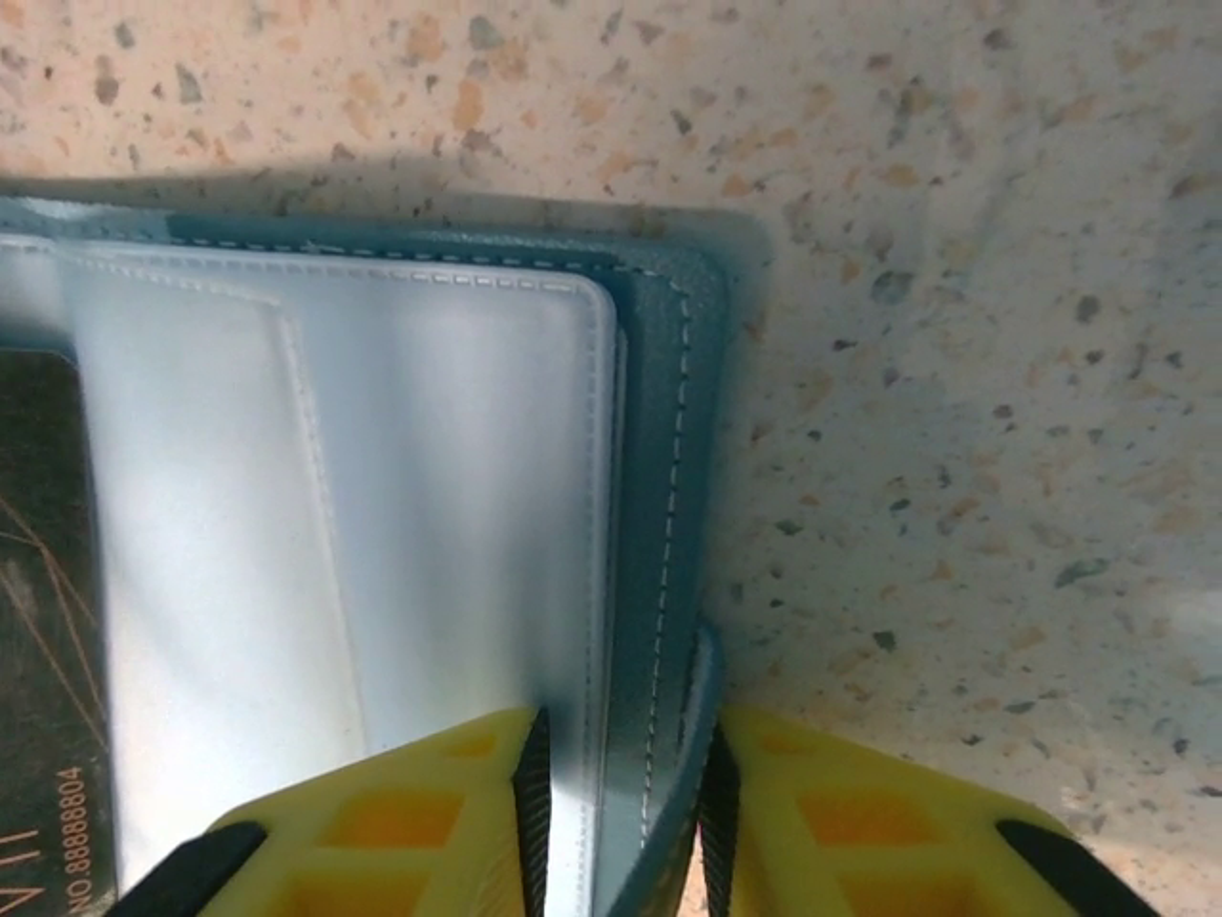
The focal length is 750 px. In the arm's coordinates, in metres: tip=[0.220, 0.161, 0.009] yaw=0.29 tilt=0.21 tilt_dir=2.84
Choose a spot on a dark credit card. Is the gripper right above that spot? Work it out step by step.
Dark credit card: at (33, 631)
Where the gripper would land: (624, 744)
Error right in the picture ~ -0.074 m
Error up in the picture ~ 0.015 m
Picture right, in the arm's axes = (cos(yaw), sin(yaw)) = (cos(0.29), sin(0.29)) = (0.958, 0.286)
Picture up, in the arm's axes = (-sin(yaw), cos(yaw)) = (-0.286, 0.958)
Move = error right * picture right + error up * picture up = -0.074 * (0.958, 0.286) + 0.015 * (-0.286, 0.958) = (-0.075, -0.007) m
New position = tip + move = (0.220, 0.161) + (-0.075, -0.007) = (0.145, 0.154) m
Length of the move = sqrt((-0.075)**2 + (-0.007)**2) = 0.075 m
Lined up (within 0.02 m)? 0.075 >= 0.02, so no
